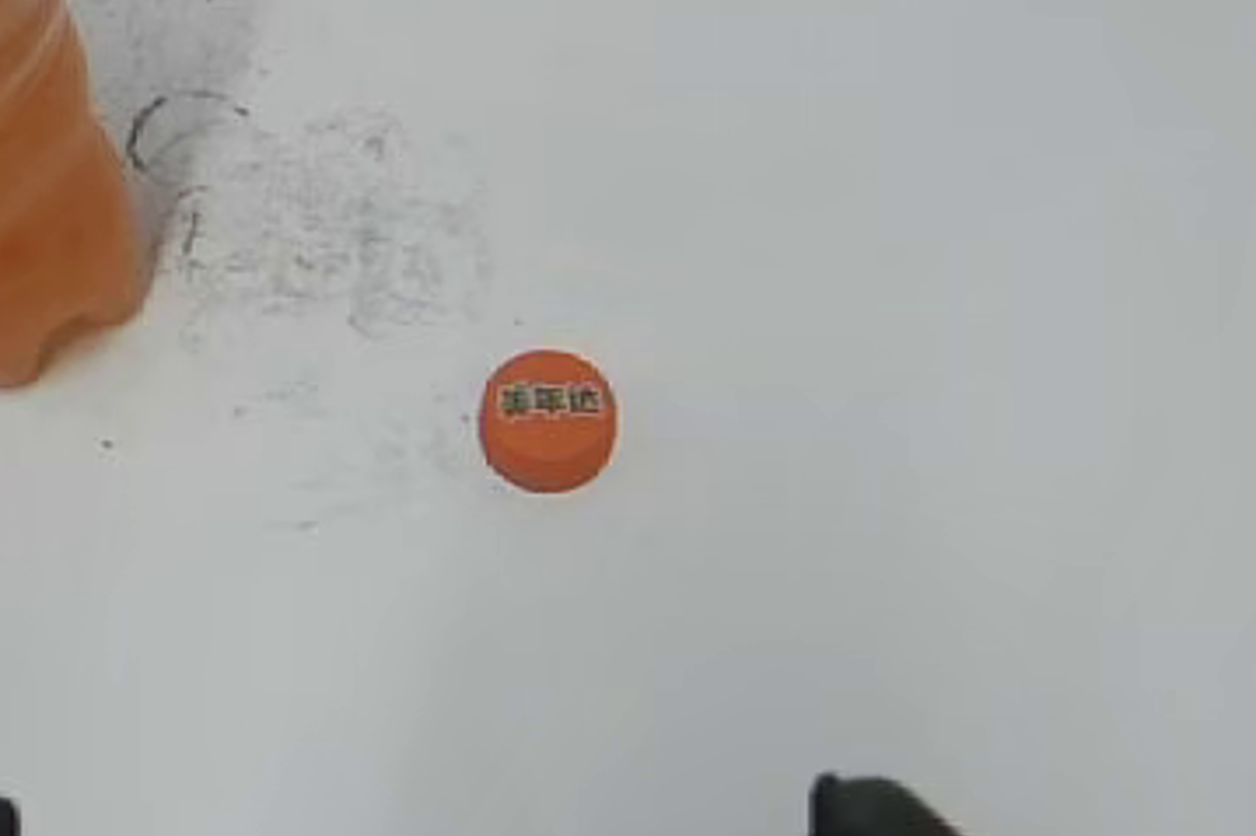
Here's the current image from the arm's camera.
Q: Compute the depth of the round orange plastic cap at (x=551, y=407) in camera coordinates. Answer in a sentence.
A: The z-distance from the camera to the round orange plastic cap at (x=551, y=407) is 35.6cm.
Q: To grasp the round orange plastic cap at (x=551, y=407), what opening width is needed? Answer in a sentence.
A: The span of the round orange plastic cap at (x=551, y=407) from edge to edge is 2.8cm.
